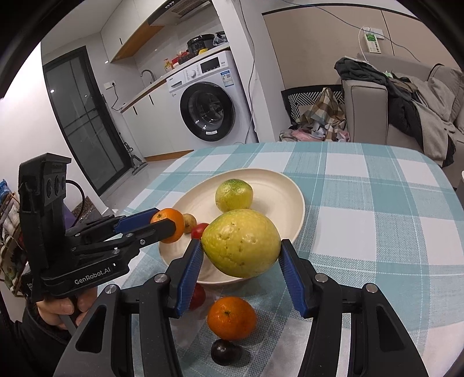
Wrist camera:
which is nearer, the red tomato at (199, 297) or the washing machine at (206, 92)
the red tomato
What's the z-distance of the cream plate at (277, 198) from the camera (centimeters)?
24.4 centimeters
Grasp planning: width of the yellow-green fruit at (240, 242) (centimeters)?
4.5 centimeters
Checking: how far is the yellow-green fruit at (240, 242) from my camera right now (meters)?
0.098 meters
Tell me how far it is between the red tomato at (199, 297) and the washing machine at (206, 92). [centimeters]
122.7 centimeters
